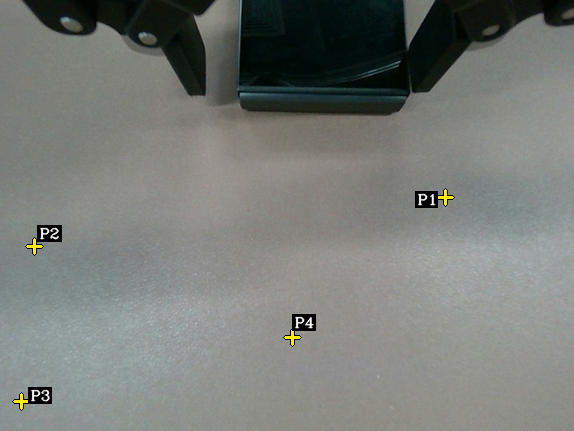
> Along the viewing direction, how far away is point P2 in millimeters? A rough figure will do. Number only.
148
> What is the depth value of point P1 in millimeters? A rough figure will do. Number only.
154
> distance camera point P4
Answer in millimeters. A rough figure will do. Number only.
145
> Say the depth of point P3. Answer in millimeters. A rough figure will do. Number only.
140
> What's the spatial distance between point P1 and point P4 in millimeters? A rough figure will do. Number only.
91
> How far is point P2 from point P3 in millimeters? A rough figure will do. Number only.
63
